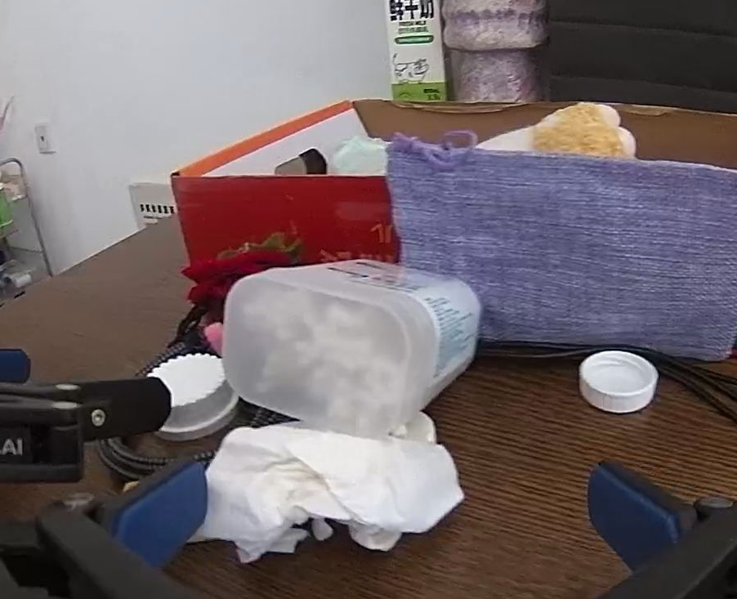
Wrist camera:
camera depth of the tissue located at (335, 487) ... 0.16 m
the pouch located at (580, 254) vs the spot at pixel (159, 73) nearer ... The pouch located at (580, 254)
measured distance the small cap located at (618, 381) to the tissue located at (335, 487) ... 0.12 m
the spot at pixel (529, 249) observed depth ... 0.22 m
